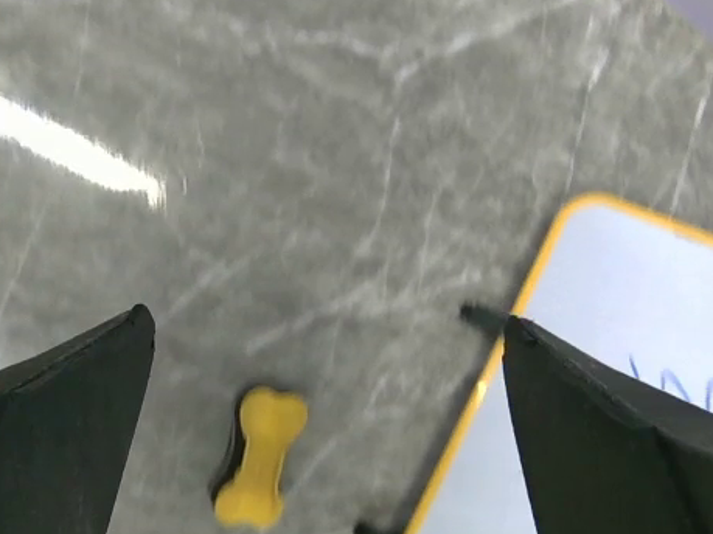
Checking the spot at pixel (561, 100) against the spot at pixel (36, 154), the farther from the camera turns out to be the spot at pixel (561, 100).
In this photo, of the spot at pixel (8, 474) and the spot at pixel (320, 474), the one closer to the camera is the spot at pixel (8, 474).
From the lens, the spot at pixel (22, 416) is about 0.091 metres away.
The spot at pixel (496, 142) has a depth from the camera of 0.384 metres.
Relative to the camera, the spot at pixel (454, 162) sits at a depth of 0.374 metres.
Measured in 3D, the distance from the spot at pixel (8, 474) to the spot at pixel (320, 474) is 0.288 metres.
